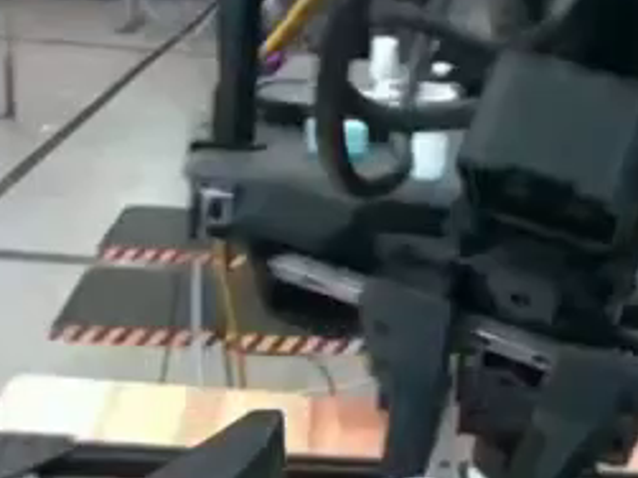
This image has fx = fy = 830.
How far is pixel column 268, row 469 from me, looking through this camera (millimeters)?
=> Depth: 92 mm.
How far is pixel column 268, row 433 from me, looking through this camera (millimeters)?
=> Depth: 96 mm.
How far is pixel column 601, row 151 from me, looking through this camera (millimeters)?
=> Depth: 200 mm.
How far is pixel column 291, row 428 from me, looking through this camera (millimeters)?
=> Depth: 679 mm.
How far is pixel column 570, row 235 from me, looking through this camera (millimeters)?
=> Depth: 232 mm.
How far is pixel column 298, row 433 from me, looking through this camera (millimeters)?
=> Depth: 671 mm.
